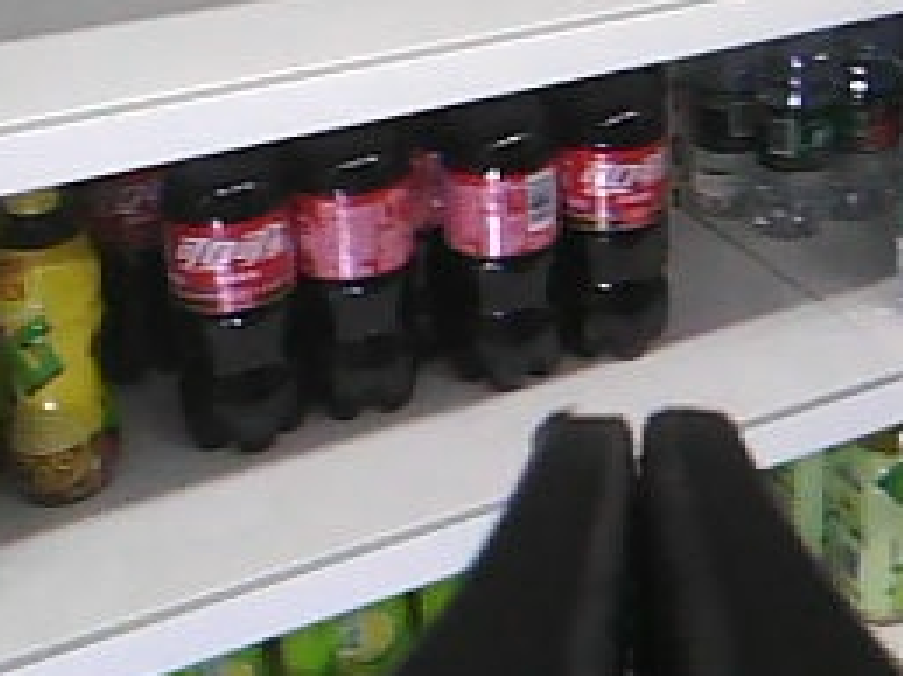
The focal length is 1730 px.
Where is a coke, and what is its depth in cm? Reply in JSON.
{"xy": [225, 211], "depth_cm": 103.9}
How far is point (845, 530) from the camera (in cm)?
131.2
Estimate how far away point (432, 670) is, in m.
0.084
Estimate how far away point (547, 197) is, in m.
1.124
